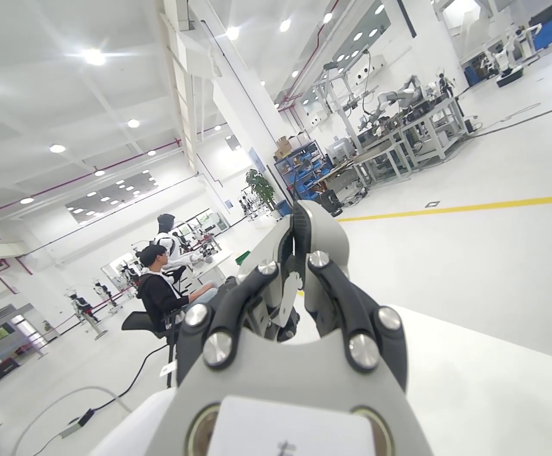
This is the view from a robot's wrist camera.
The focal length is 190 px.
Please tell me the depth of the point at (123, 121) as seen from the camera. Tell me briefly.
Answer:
4.67 m or so.
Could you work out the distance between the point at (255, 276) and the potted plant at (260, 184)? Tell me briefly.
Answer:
About 4.96 m apart.
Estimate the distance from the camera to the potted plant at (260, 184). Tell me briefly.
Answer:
I'd say 4.91 m.
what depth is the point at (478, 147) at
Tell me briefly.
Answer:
That's 2.85 m.
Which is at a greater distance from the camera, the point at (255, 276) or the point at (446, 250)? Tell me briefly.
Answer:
That's the point at (446, 250).
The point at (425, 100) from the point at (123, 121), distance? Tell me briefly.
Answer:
It comes to 6.47 m.
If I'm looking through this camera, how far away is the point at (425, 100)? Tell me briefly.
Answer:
Close to 3.17 m.
